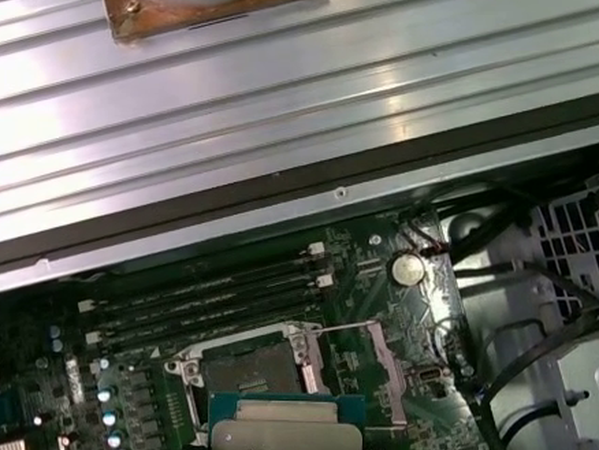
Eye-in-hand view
From the lens, the spot at pixel 538,281 is about 37.1 cm away.
The depth of the spot at pixel 164,182 is 36.9 cm.
Seen from the camera, the spot at pixel 402,153 lies at a depth of 20.7 cm.
The camera is separated from the spot at pixel 116,338 by 33.3 cm.
